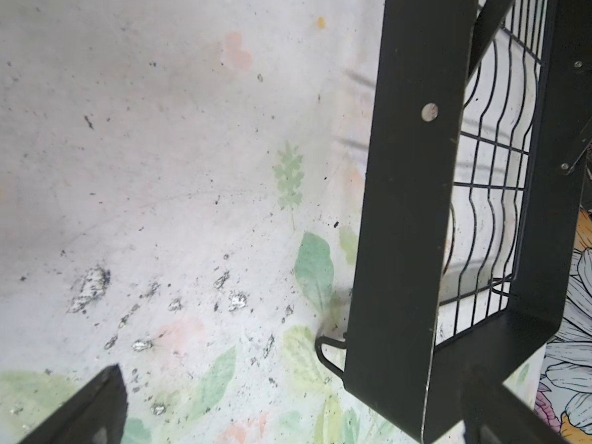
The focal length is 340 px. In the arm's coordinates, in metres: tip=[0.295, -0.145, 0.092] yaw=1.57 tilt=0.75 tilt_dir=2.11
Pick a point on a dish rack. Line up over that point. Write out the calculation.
Dish rack: pixel (399, 215)
Going straight down, the gripper lands at: (179, 294)
Gap right in the image ≈ 0.095 m
Gap up in the image ≈ 0.031 m
Image right, in the arm's axes = (cos(yaw), sin(yaw)) = (cos(1.57), sin(1.57)) = (0.001, 1.000)
Image up, in the arm's axes = (-sin(yaw), cos(yaw)) = (-1.000, 0.001)
Move = gap right · image right + gap up · image up = 0.095 · (0.001, 1.000) + 0.031 · (-1.000, 0.001) = (-0.031, 0.095) m
Target = tip + move = (0.295, -0.145) + (-0.031, 0.095) = (0.264, -0.050) m
Distance to move = √((-0.031)² + 0.095²) = 0.100 m
Lined up before moving (within 0.02 m)? 0.100 ≥ 0.02, so no
